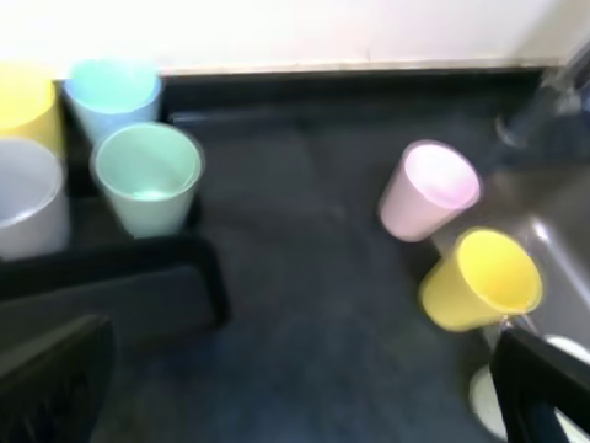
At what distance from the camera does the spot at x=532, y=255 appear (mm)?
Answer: 505
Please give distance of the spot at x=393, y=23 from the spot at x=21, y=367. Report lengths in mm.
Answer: 517
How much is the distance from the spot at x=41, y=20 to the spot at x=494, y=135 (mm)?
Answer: 617
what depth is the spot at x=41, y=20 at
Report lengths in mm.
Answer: 329
